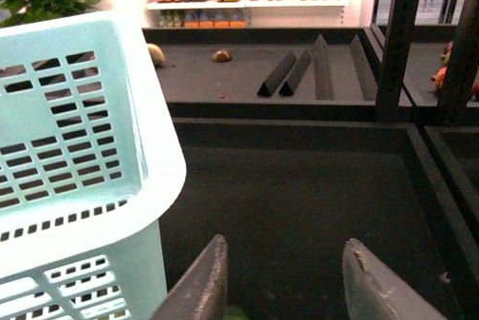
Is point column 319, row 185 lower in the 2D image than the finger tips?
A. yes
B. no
B
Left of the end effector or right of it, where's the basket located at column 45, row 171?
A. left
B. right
A
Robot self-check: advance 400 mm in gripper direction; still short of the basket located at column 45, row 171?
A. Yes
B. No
B
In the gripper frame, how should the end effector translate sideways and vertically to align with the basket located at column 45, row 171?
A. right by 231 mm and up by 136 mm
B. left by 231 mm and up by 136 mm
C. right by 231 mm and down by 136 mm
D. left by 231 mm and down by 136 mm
D
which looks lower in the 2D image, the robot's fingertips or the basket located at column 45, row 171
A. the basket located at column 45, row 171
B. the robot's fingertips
B
